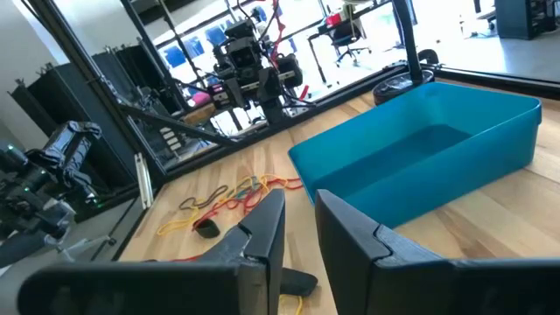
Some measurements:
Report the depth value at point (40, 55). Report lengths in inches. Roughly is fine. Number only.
121

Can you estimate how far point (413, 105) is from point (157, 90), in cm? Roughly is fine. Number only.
261

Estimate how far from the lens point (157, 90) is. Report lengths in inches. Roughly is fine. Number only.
104

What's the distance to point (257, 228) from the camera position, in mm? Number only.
72

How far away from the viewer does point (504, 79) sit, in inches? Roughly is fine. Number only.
18

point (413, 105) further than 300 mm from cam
Yes

